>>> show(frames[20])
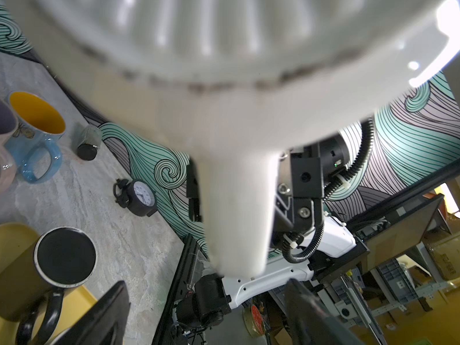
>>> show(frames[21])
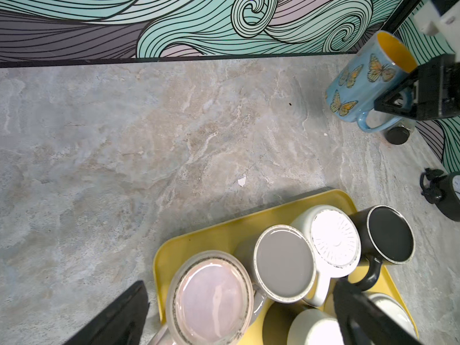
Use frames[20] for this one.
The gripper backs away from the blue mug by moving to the right.
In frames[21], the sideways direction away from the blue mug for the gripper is left.
